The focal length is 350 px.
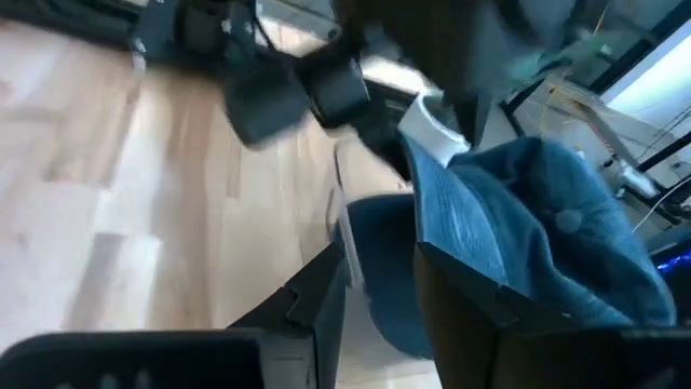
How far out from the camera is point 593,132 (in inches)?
141.18

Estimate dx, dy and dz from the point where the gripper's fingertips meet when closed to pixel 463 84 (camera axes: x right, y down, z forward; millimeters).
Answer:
(29, -57, 13)

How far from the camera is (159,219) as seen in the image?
280mm

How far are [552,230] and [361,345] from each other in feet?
0.576

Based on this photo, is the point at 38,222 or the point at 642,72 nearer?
the point at 38,222

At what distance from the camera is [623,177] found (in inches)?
118.00

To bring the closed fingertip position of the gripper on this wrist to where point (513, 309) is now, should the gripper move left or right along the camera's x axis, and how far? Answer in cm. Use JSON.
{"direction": "right", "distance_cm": 1.9}

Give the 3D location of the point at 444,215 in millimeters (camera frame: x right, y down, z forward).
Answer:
(47, 10, 178)

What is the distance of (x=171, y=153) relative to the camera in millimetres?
323

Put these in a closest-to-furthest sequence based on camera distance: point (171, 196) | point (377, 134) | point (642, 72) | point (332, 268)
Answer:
point (332, 268)
point (377, 134)
point (171, 196)
point (642, 72)

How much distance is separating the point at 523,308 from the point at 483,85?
86mm

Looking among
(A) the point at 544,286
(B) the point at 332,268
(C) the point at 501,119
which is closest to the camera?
(B) the point at 332,268

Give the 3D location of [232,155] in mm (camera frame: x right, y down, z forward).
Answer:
(-121, -41, 353)

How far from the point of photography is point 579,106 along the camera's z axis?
389.6 cm

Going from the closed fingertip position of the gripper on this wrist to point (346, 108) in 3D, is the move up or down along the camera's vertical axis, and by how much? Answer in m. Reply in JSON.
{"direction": "up", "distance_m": 0.059}

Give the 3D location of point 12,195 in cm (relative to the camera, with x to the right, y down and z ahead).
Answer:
(-24.1, 0.0, 24.6)

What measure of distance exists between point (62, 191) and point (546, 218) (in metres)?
0.370

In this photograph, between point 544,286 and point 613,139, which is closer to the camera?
point 544,286

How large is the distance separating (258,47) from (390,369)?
1.303 ft

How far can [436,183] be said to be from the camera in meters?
0.185

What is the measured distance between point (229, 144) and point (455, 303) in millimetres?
332

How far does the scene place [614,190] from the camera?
9.660ft

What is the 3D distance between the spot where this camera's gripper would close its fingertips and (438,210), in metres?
0.075

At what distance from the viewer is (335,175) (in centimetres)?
40.1

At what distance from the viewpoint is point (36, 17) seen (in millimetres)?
343

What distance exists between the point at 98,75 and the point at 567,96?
15.055 feet

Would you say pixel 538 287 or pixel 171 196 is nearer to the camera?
pixel 538 287
